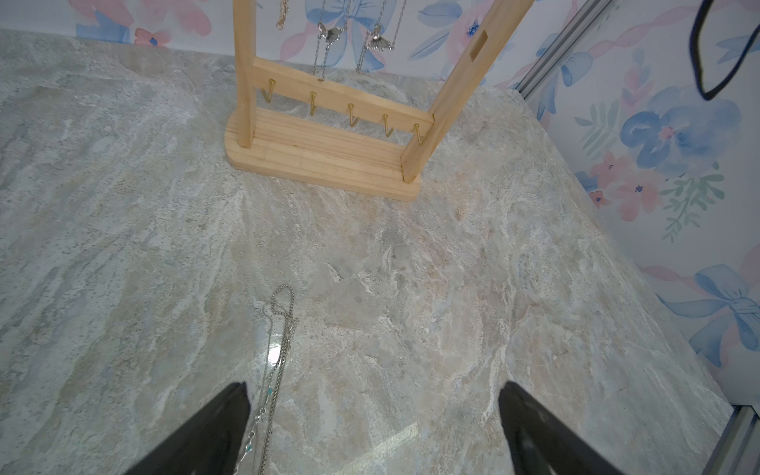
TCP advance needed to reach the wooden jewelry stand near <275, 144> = 27 cm.
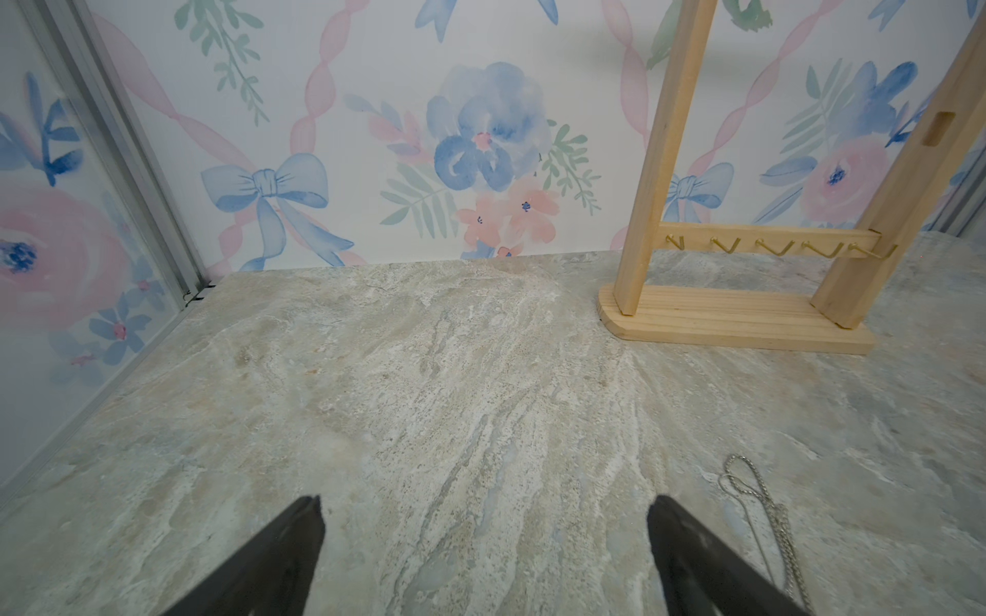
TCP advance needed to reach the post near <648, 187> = 26 cm.
